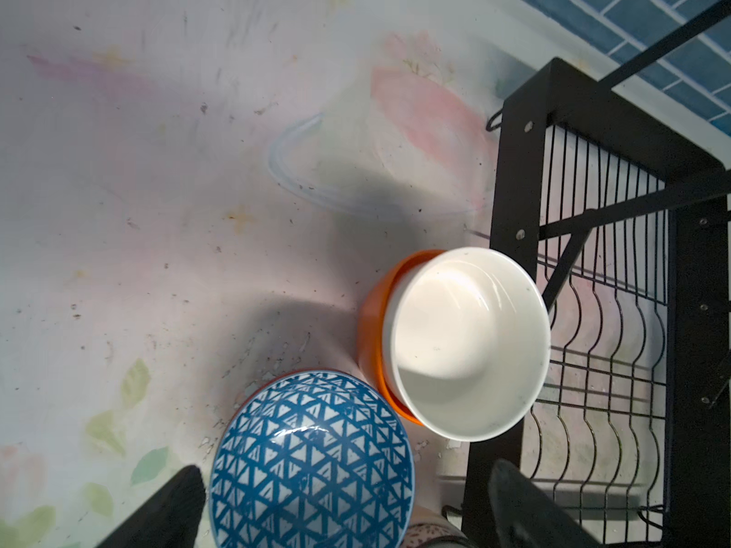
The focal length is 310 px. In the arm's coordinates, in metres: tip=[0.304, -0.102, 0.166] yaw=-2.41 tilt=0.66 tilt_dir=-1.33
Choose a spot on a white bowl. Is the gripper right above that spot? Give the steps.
White bowl: at (466, 326)
Going straight down, the gripper lands at: (286, 395)
Gap right in the image ≈ 0.129 m
Gap up in the image ≈ 0.040 m
Image right, in the arm's axes = (cos(yaw), sin(yaw)) = (cos(-2.41), sin(-2.41)) = (-0.744, -0.668)
Image up, in the arm's axes = (-sin(yaw), cos(yaw)) = (0.668, -0.744)
Move = gap right · image right + gap up · image up = 0.129 · (-0.744, -0.668) + 0.040 · (0.668, -0.744) = (-0.069, -0.116) m
New position = tip + move = (0.304, -0.102) + (-0.069, -0.116) = (0.235, -0.218) m
Distance to move = √((-0.069)² + (-0.116)²) = 0.135 m
Lined up (within 0.02 m)? 0.135 ≥ 0.02, so no
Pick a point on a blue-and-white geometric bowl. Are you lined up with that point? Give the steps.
Blue-and-white geometric bowl: at (311, 484)
Going straight down, the gripper lands at: (286, 395)
Gap right in the image ≈ 0.022 m
Gap up in the image ≈ -0.063 m
Image right, in the arm's axes = (cos(yaw), sin(yaw)) = (cos(-2.41), sin(-2.41)) = (-0.744, -0.668)
Image up, in the arm's axes = (-sin(yaw), cos(yaw)) = (0.668, -0.744)
Move = gap right · image right + gap up · image up = 0.022 · (-0.744, -0.668) + (-0.063) · (0.668, -0.744) = (-0.058, 0.032) m
New position = tip + move = (0.304, -0.102) + (-0.058, 0.032) = (0.246, -0.070) m
Distance to move = √((-0.058)² + 0.032²) = 0.066 m
Lined up (within 0.02 m)? 0.066 ≥ 0.02, so no
